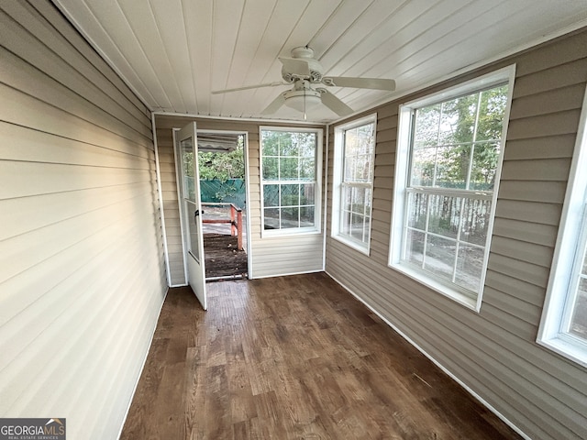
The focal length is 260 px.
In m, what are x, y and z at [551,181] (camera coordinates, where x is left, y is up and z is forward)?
(-1.36, 0.20, 1.38)

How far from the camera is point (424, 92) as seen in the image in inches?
85.4

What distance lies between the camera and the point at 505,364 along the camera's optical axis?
1.63 m

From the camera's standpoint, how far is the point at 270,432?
62.2 inches

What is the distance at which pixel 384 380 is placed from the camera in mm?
1972

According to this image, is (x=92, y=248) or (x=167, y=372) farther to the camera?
(x=167, y=372)

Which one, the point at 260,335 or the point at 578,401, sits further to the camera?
the point at 260,335

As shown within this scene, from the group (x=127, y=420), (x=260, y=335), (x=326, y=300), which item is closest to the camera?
(x=127, y=420)

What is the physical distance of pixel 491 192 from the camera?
1748 millimetres

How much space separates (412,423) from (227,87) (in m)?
2.84

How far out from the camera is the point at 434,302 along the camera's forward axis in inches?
84.4

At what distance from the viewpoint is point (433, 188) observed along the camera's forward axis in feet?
7.23

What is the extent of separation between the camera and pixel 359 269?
319cm

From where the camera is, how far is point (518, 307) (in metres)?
1.56

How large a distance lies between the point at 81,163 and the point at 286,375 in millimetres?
1929

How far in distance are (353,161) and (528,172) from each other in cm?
205

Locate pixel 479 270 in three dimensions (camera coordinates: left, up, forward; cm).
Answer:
(-133, -37, 188)

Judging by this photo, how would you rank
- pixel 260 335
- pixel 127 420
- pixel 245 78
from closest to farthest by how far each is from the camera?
pixel 127 420 < pixel 245 78 < pixel 260 335

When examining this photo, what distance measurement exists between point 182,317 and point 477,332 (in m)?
2.69

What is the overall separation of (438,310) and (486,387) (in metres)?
0.54

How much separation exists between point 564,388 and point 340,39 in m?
2.21

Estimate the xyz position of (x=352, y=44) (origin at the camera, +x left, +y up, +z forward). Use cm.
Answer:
(-34, 102, 152)

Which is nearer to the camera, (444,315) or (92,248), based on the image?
(92,248)
